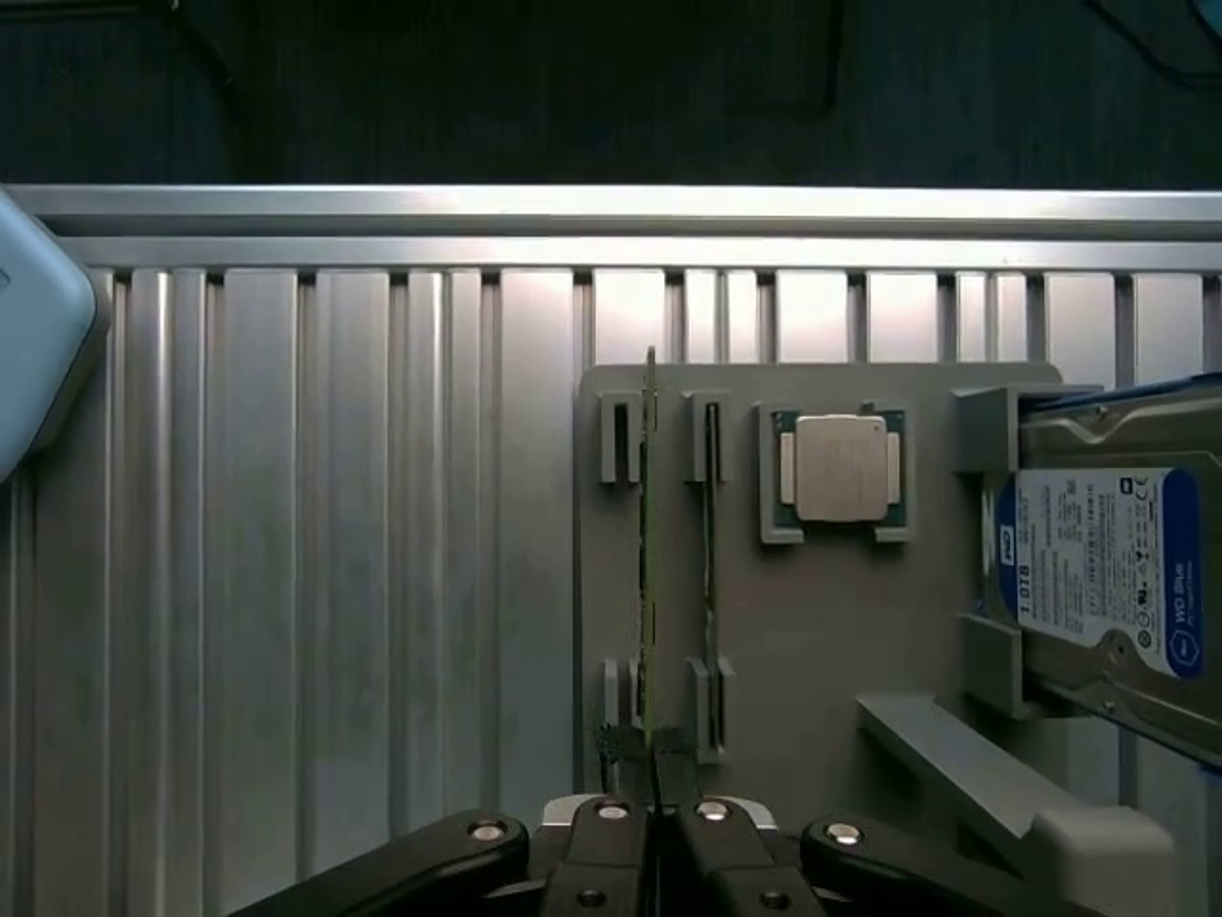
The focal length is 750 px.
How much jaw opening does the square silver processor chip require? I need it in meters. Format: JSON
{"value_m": 0.037}
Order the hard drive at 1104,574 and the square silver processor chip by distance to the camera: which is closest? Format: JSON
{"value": "hard drive"}
